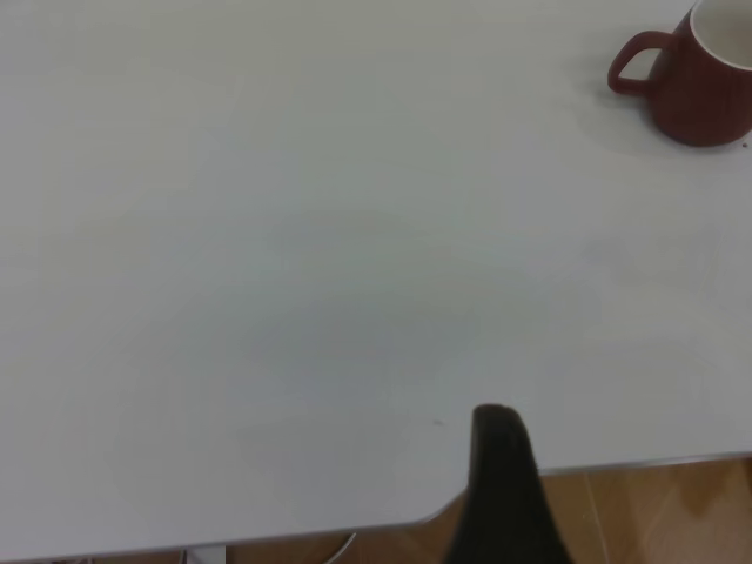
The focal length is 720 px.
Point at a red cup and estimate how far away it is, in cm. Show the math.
Pixel: (698, 87)
Edges: (680, 25), (680, 141)
Size in pixels = 141 - 25 = 116 px
Physical size ≈ 9.3 cm
Depth = focal length · physical size / size in pixels = 720 · 9.3 / 116 = 57.7 cm
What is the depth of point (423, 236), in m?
0.54
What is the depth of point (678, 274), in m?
0.53
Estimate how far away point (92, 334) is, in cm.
50.4
